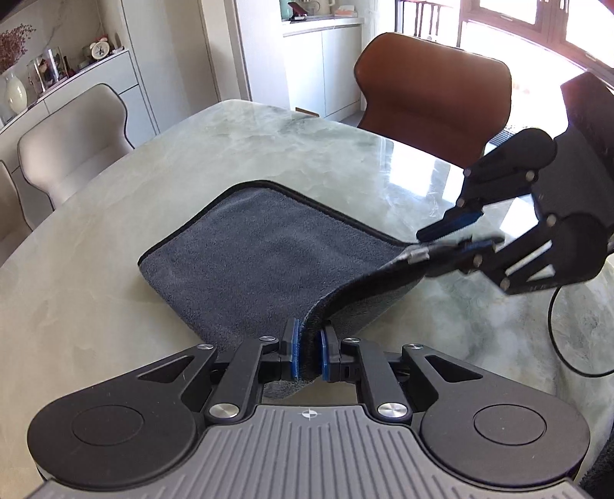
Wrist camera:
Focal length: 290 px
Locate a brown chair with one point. (434, 100)
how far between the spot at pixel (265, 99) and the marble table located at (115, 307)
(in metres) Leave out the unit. 1.306
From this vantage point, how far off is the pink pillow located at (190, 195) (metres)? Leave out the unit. No pink pillow in view
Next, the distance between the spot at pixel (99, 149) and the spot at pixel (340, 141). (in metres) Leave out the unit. 0.945
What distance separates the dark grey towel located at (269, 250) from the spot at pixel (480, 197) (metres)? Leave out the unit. 0.198
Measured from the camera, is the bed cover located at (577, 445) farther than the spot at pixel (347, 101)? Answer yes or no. Not in the image
